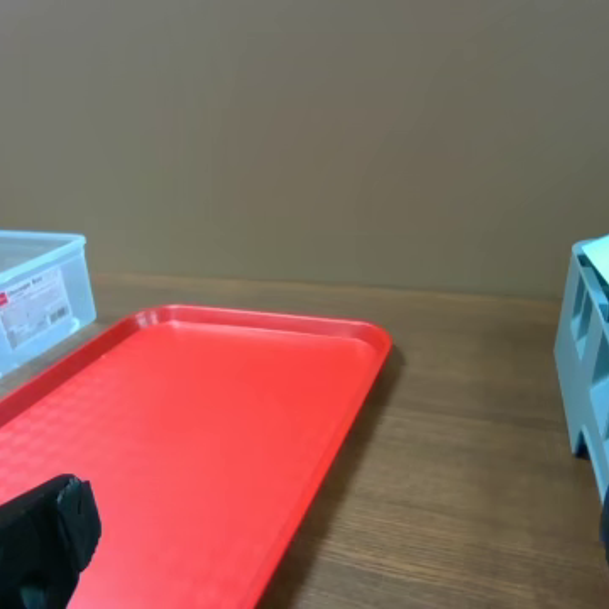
Operator: my fingertips and the red tray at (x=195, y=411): how far apart?
Robot: Approx. 15.1 in.
